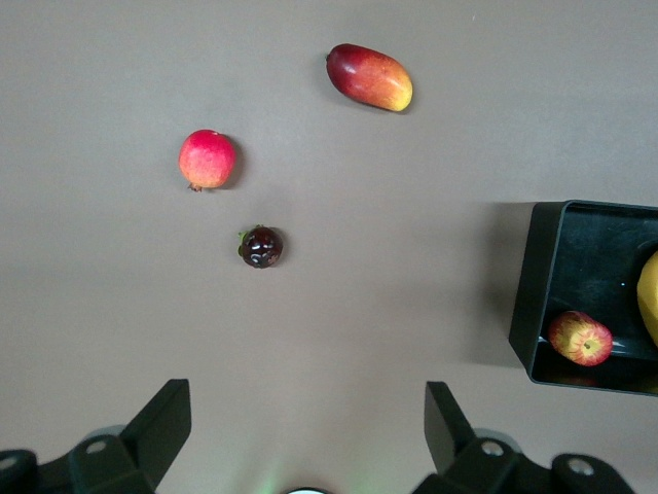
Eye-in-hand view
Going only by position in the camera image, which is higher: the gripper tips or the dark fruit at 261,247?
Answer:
the dark fruit at 261,247
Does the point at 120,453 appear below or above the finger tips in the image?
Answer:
below
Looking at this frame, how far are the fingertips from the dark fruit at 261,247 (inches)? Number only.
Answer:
16.2
